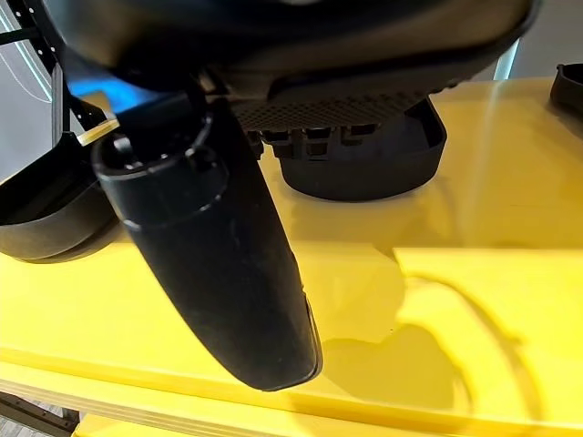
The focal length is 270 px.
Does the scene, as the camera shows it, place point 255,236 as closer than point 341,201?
Yes

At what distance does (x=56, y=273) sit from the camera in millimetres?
220

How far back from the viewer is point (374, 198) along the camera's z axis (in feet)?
0.749

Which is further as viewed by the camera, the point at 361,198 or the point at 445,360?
the point at 361,198

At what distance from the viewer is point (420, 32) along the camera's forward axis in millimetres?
48

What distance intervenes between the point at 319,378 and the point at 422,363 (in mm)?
51

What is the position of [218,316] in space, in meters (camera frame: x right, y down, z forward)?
(-0.017, 0.021, 0.062)

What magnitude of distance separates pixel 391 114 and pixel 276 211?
0.135 ft

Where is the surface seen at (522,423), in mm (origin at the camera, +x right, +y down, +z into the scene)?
(97, 82, 111)

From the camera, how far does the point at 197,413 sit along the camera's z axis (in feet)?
0.428

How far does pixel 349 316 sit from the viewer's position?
154 millimetres

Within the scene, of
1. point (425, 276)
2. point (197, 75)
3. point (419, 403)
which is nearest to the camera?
point (197, 75)

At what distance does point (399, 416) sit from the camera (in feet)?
0.394

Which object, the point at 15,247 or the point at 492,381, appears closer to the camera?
the point at 492,381

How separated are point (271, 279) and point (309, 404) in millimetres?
93

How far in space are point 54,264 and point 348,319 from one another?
0.245 m

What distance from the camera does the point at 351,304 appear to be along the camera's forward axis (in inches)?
6.29

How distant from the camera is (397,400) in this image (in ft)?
0.402

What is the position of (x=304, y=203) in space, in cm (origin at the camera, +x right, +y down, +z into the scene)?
(1.2, -2.1, 24.1)

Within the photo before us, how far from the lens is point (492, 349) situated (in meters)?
0.134

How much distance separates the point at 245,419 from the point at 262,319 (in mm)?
89

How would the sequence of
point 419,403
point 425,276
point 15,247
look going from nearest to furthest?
point 419,403
point 425,276
point 15,247

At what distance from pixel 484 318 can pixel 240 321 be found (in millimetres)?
143
